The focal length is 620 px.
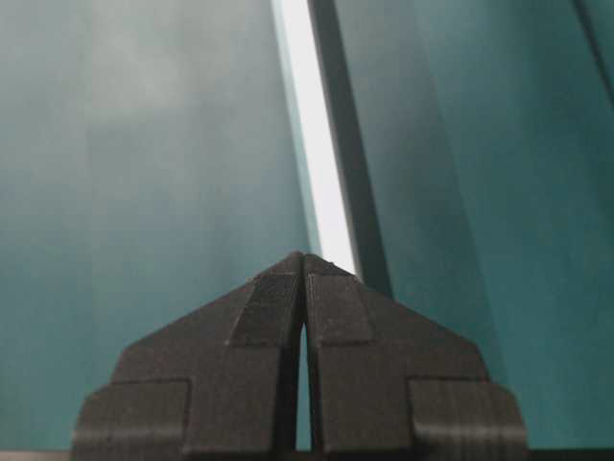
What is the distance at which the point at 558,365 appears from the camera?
0.325 m

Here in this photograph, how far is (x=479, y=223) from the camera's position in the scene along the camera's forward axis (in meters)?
0.357

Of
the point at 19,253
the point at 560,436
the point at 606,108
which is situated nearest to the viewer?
the point at 560,436

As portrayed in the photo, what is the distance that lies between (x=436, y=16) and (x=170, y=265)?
23.3cm

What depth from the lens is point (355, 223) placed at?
373 millimetres

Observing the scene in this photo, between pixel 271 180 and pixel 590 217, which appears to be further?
pixel 271 180

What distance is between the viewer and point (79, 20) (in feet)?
1.537

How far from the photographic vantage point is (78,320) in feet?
1.293

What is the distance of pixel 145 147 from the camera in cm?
42.3

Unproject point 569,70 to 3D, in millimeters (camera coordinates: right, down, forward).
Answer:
(159, -101, 372)

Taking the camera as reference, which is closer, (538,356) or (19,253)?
(538,356)

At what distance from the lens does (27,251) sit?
1.369 ft

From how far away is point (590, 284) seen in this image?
0.333m

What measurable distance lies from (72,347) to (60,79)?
198 mm

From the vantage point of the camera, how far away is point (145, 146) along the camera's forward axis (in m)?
0.423

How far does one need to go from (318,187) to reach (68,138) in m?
0.186

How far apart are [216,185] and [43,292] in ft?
0.434

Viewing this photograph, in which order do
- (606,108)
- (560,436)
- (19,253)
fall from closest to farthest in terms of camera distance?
(560,436), (606,108), (19,253)

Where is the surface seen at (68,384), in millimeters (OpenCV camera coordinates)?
(-144, 89, 383)

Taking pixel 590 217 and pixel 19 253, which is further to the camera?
pixel 19 253

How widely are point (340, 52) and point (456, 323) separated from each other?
0.628 ft

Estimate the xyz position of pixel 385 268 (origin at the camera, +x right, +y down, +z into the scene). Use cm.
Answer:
(4.8, 1.7, 36.1)

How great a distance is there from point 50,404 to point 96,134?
0.597ft
